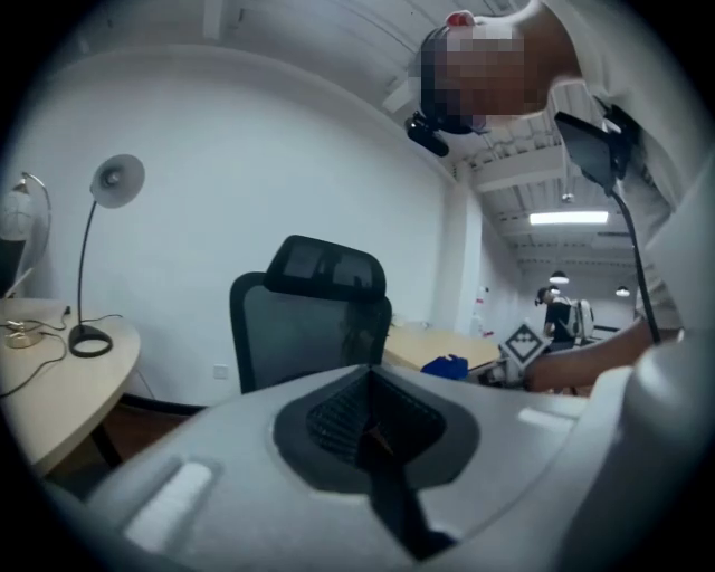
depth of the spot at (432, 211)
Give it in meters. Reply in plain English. The z-distance from the camera to the spot at (432, 211) is 1.405 m.
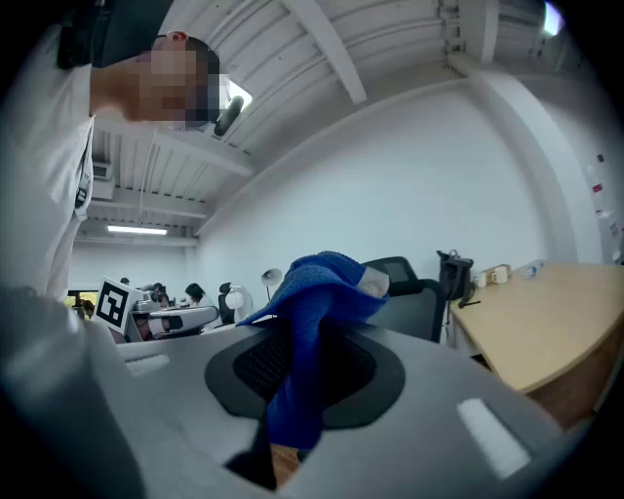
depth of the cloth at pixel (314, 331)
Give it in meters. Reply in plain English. The z-distance from the camera to the cloth at pixel (314, 331) is 0.094 m.
